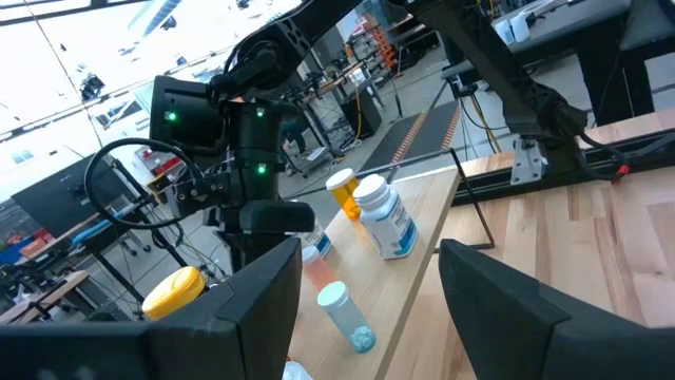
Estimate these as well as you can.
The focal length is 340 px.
> Which has less clearance from the photo's top edge, the yellow cap near 179,289 or the white bottle near 387,222? Answer in JSON.
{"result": "the white bottle"}
> To increase the gap between the yellow cap near 179,289 and the white cap near 339,179 by moving only the yellow cap near 179,289, do I sweep it left or right in the image? Answer in JSON.
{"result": "left"}
> If the robot finishes with the yellow cap near 179,289 and moves on to the white bottle near 387,222, is its sideways motion in the image to the right or left? Answer in JSON.
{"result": "right"}
> First claim: the white cap near 339,179 is closer to the camera than the yellow cap near 179,289. Second claim: the yellow cap near 179,289 is closer to the camera than the white cap near 339,179. Which should be rejected, the second claim or the first claim? Answer in JSON.
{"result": "the first claim"}
> Would it be incorrect to say the white cap near 339,179 sits farther from the lens than the yellow cap near 179,289? Answer in JSON.
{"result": "no"}
